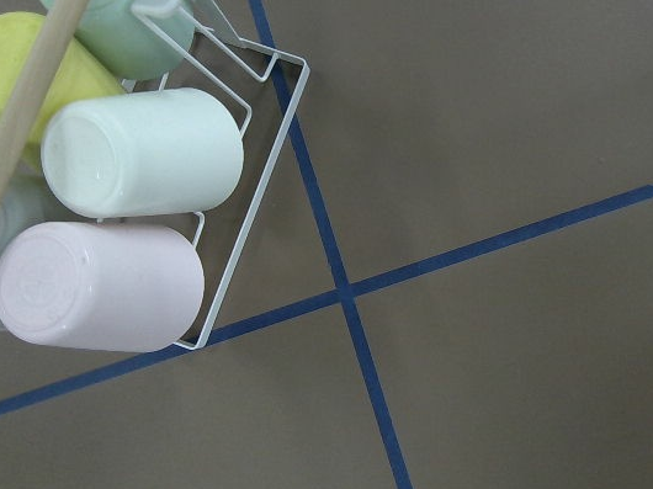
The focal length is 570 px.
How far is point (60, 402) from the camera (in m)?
0.419
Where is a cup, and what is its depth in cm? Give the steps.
Position in the image: (79, 285)
Opposite edges: (98, 349), (101, 225)
Size in the image = sqrt((101 - 98)**2 + (349 - 225)**2) = 124 px
Real size ~ 6.3 cm
Depth = focal length * real size / size in the image = 570 * 6.3 / 124 = 29.0 cm
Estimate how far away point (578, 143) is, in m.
0.418
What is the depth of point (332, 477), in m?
0.397
